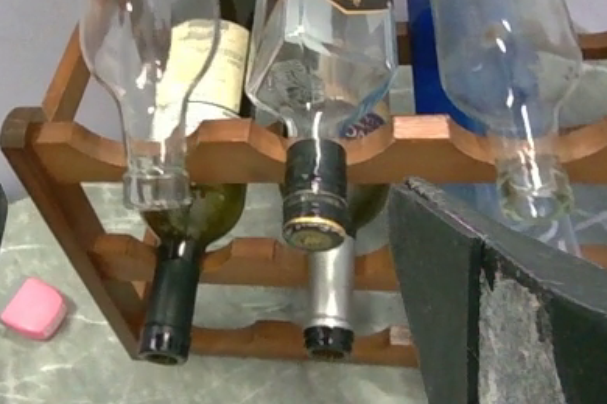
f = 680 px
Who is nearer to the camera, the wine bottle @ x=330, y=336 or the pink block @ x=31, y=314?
the wine bottle
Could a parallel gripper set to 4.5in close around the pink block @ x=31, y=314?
yes
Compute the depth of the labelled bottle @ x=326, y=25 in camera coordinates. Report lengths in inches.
13.3in
